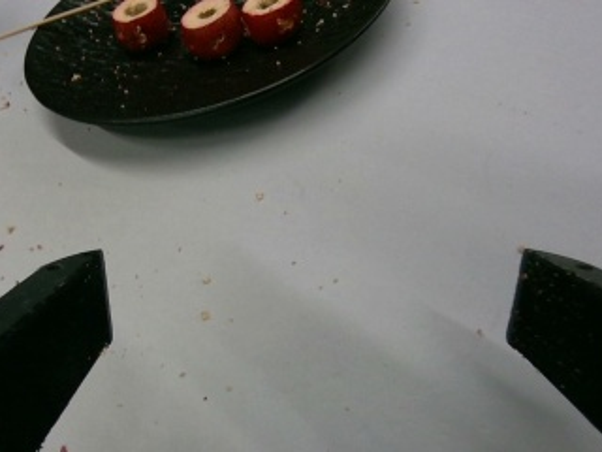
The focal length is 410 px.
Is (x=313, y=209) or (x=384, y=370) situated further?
(x=313, y=209)

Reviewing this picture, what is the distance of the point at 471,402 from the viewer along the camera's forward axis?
0.360 feet

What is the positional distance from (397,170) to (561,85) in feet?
0.248

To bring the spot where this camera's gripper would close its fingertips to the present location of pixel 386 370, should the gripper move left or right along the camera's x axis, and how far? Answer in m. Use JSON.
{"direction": "right", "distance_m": 0.024}

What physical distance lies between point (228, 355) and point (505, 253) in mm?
92

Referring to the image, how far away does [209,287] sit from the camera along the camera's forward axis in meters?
0.141

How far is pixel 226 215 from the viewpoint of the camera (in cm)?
15.8

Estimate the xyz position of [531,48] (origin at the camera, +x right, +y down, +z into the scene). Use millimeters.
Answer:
(99, -77, 184)

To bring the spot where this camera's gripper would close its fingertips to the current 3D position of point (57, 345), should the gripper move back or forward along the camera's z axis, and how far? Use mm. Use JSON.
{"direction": "back", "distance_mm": 45}

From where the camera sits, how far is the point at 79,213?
171mm

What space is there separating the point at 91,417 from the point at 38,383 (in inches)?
2.80

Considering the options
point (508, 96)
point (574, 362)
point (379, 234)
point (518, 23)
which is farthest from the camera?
point (518, 23)

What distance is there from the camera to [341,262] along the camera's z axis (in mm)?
139

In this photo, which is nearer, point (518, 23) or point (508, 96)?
point (508, 96)

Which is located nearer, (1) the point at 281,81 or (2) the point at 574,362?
(2) the point at 574,362

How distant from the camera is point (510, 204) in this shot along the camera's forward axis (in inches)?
5.58

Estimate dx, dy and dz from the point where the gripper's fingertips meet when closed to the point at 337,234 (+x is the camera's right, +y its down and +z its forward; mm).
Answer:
(12, -3, 32)

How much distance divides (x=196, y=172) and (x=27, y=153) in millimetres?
102

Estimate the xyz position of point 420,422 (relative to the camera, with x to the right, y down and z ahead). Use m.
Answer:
(0.031, 0.051, 0.109)

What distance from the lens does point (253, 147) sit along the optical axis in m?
0.177

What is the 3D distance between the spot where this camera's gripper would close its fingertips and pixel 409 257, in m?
0.042

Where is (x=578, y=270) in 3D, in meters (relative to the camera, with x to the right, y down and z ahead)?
(0.050, 0.008, 0.077)

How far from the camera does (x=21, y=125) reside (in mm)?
216

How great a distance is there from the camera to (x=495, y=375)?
113 millimetres

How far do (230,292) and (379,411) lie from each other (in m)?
0.059

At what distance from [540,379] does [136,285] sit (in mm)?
129

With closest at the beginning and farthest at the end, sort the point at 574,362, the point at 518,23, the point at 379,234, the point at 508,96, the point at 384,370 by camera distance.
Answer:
the point at 574,362, the point at 384,370, the point at 379,234, the point at 508,96, the point at 518,23
